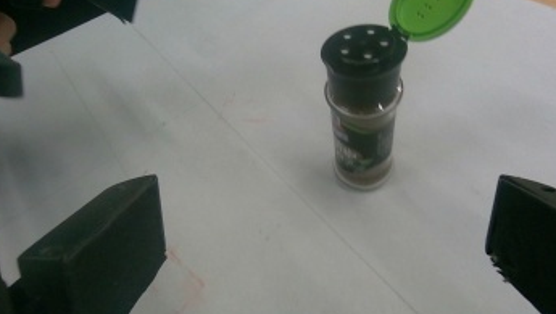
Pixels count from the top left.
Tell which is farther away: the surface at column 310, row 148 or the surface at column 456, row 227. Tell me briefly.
The surface at column 310, row 148 is further.

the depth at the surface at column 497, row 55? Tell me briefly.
The camera is 29.2 cm from the surface at column 497, row 55.

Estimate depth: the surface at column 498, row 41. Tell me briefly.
About 30.1 cm.

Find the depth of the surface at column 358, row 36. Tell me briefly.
17.0 cm, roughly.

